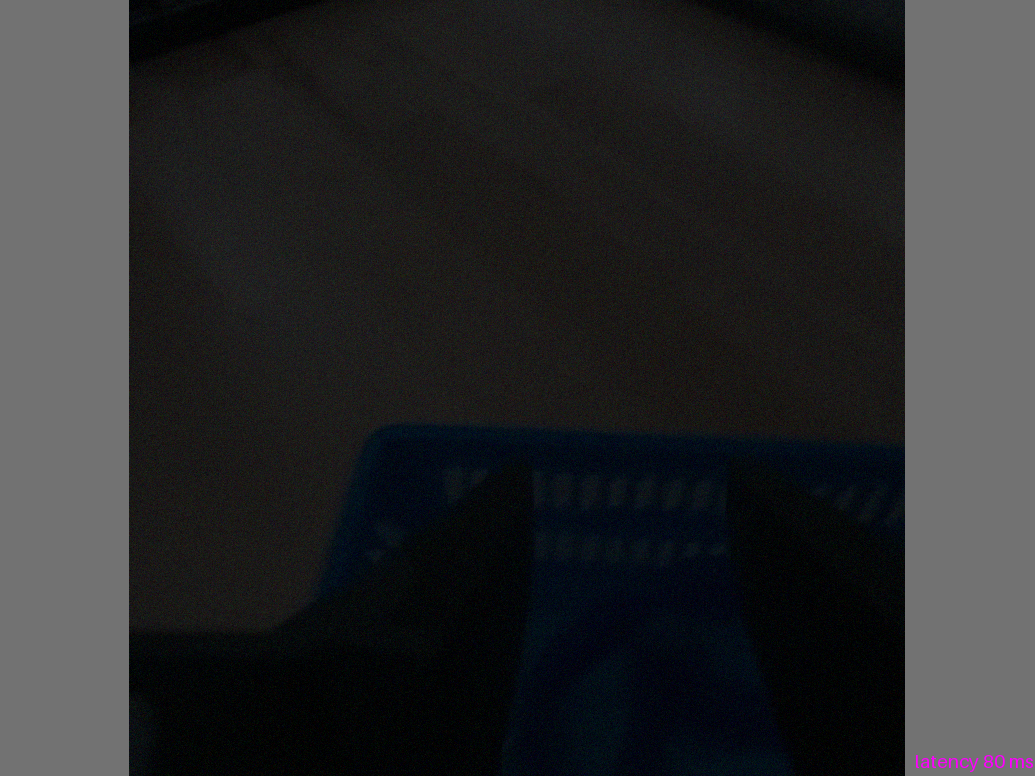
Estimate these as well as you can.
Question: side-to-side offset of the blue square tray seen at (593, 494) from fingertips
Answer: Left by 0.4 centimeters.

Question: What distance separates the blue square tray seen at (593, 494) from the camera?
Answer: About 17.5 centimeters.

